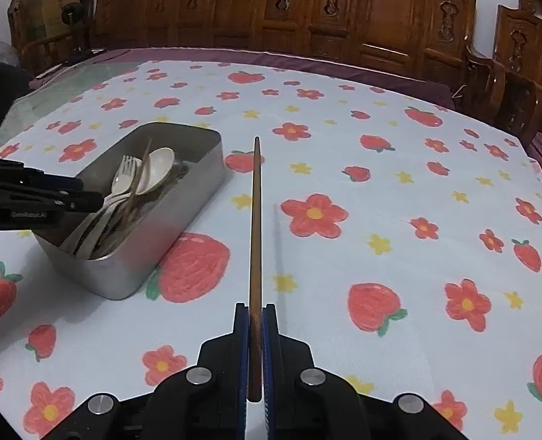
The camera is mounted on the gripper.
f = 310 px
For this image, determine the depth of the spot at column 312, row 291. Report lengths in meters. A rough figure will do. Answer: Its depth is about 0.26m.
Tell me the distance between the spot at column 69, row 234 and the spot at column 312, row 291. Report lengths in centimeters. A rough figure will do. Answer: My estimate is 25cm.
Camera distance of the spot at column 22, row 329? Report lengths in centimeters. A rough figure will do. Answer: The spot at column 22, row 329 sits about 21cm away.
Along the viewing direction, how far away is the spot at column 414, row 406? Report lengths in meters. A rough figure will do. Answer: About 0.06m from the camera.
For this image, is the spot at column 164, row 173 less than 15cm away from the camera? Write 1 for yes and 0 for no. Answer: 0
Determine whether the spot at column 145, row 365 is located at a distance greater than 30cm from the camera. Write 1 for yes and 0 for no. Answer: 0
